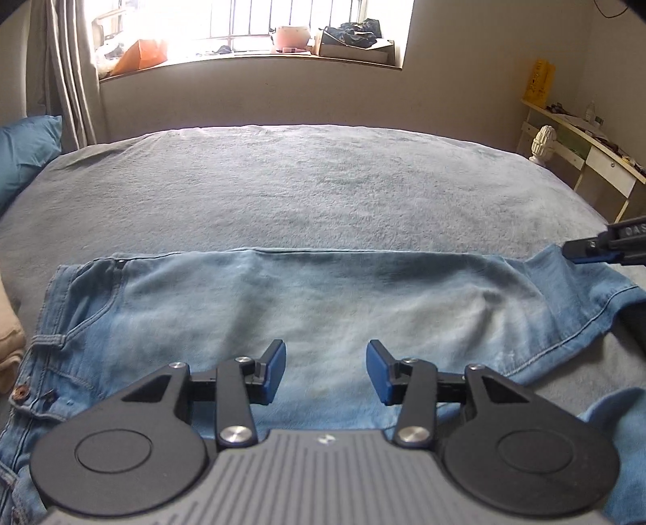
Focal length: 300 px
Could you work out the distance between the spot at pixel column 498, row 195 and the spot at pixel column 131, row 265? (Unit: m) Around 0.573 m, point to point.
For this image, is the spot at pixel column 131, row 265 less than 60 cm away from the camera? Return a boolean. True
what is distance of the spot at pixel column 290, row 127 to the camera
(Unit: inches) Close to 24.4 in.
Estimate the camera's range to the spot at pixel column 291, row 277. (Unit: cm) It's 27.3 cm away.
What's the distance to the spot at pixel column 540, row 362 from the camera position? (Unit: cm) It's 22.1 cm away.
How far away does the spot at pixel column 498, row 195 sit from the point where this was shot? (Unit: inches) About 18.7 in.
